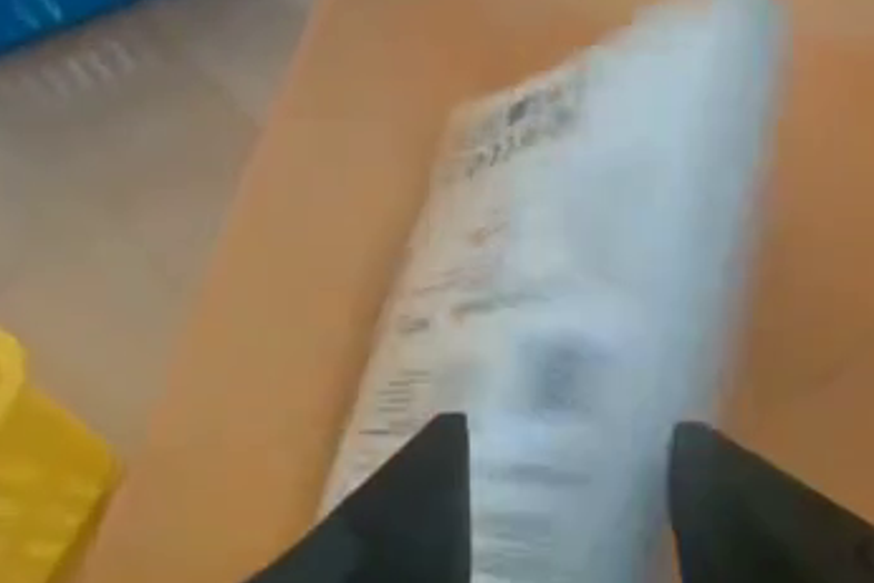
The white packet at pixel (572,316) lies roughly 1.0 in from the fingertips.
